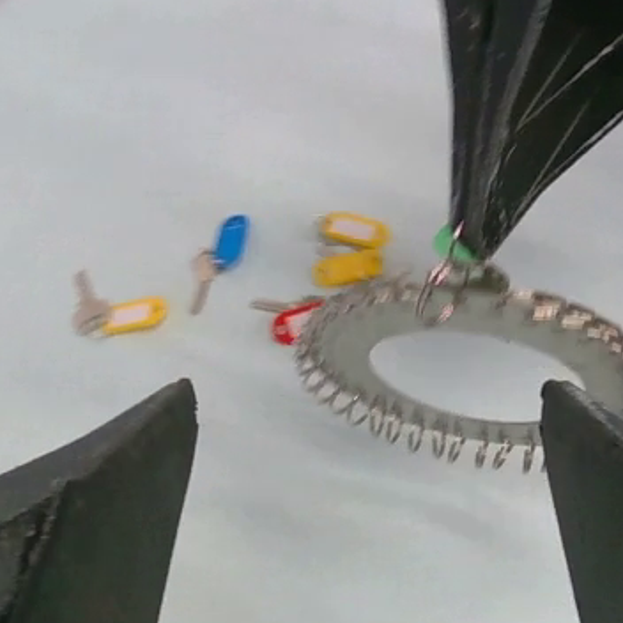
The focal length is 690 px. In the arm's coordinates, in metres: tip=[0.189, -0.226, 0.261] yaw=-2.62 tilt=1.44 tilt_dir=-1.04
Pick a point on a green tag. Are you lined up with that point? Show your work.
Green tag: pixel (461, 252)
Going straight down, the gripper lands at: (413, 600)
Error right in the image ≈ 0.026 m
Error up in the image ≈ 0.065 m
Image right, in the arm's axes = (cos(yaw), sin(yaw)) = (cos(-2.62), sin(-2.62)) = (-0.867, -0.498)
Image up, in the arm's axes = (-sin(yaw), cos(yaw)) = (0.498, -0.867)
Move = error right × image right + error up × image up = 0.026 × (-0.867, -0.498) + 0.065 × (0.498, -0.867) = (0.010, -0.069) m
Target = tip + move = (0.189, -0.226) + (0.010, -0.069) = (0.199, -0.295) m
Distance to move = √(0.010² + (-0.069)²) = 0.070 m
Lined up (within 0.02 m)? 0.070 ≥ 0.02, so no
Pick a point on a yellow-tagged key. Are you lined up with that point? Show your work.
Yellow-tagged key: pixel (342, 269)
Going straight down, the gripper lands at: (413, 600)
Error right in the image ≈ -0.040 m
Error up in the image ≈ 0.207 m
Image right, in the arm's axes = (cos(yaw), sin(yaw)) = (cos(-2.62), sin(-2.62)) = (-0.867, -0.498)
Image up, in the arm's axes = (-sin(yaw), cos(yaw)) = (0.498, -0.867)
Move = error right × image right + error up × image up = -0.040 × (-0.867, -0.498) + 0.207 × (0.498, -0.867) = (0.138, -0.160) m
Target = tip + move = (0.189, -0.226) + (0.138, -0.160) = (0.327, -0.386) m
Distance to move = √(0.138² + (-0.160)²) = 0.211 m
Lined up (within 0.02 m)? 0.211 ≥ 0.02, so no
